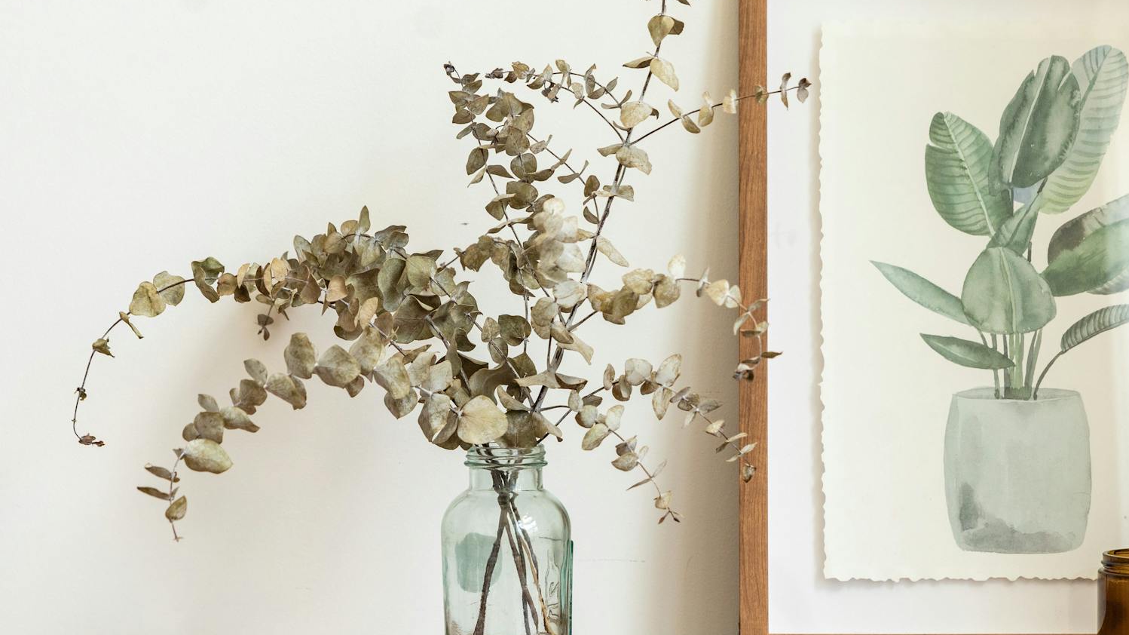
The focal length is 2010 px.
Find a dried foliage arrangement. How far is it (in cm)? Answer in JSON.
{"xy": [518, 256], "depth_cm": 136.5}
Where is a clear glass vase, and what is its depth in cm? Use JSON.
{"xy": [506, 582], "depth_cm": 141.7}
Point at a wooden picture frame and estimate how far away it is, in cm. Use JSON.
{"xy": [757, 240], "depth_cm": 153.5}
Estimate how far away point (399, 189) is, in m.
1.589
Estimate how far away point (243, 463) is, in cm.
161.9
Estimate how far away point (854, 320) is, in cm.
154.4
